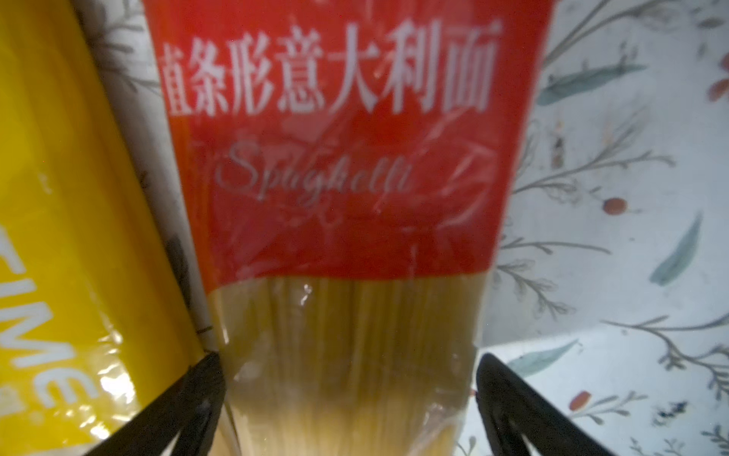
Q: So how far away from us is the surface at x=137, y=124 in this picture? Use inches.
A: Somewhere near 3.0 in.
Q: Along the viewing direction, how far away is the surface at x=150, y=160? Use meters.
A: Somewhere near 0.079 m.
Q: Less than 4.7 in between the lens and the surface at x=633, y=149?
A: yes
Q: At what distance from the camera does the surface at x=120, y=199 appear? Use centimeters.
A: 7.0 cm.
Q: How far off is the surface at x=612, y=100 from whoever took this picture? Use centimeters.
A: Close to 7.4 cm.
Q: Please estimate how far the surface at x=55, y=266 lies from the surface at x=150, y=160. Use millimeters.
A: About 34 mm apart.
